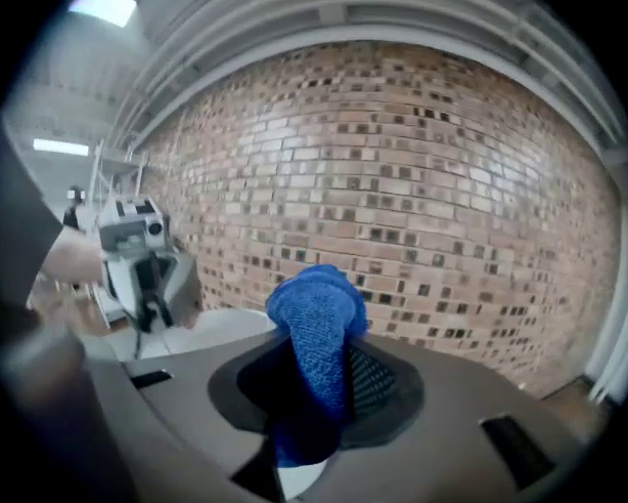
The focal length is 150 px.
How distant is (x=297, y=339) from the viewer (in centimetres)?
8.1

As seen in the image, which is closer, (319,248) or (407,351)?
(407,351)

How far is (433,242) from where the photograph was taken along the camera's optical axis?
1.599 ft

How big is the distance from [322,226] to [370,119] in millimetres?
502

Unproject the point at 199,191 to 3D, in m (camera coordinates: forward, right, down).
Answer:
(0.826, -0.734, -0.390)

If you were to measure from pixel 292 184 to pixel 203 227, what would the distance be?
64.7 centimetres

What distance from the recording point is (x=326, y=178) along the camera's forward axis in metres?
0.58

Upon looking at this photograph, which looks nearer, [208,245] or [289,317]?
[289,317]

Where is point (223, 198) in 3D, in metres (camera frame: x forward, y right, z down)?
(0.761, -0.502, -0.296)

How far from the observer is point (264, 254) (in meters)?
0.71

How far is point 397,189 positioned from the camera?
509 millimetres

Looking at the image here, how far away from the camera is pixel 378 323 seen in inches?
22.68

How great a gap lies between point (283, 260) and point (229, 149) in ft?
2.36

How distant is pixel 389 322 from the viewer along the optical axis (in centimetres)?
56.3

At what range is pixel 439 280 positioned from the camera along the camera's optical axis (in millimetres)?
490

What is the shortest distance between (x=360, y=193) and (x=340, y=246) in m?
0.22

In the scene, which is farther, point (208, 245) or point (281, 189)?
point (208, 245)

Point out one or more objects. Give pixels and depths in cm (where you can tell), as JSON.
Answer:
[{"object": "shade", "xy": [217, 327]}, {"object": "cloth", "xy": [316, 310], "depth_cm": 8.9}]
